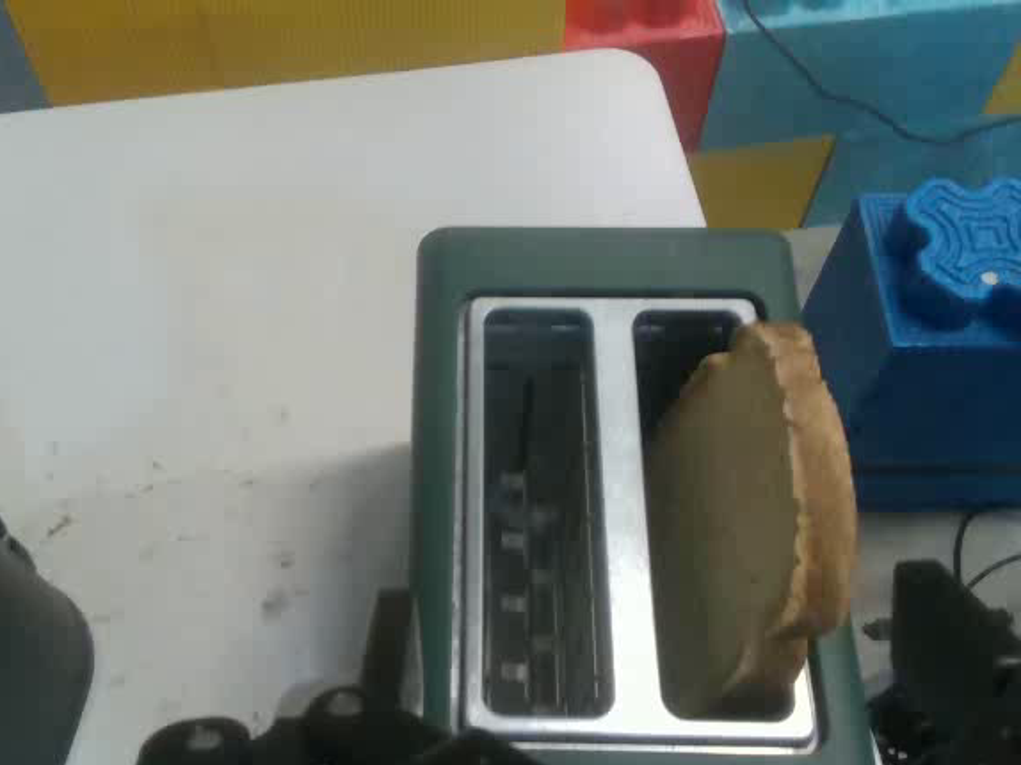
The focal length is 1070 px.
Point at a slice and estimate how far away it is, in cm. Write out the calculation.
Pixel: (755, 516)
Endpoints: (746, 326), (760, 717)
Span in the image = sqrt((760 - 746)^2 + (717 - 326)^2) = 391 px
Physical span: about 10.8 cm
Depth = focal length * physical span / span in the image = 1070 * 10.8 / 391 = 29.6 cm
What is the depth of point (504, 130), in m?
0.605
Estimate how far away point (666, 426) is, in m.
0.364
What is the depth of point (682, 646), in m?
0.327
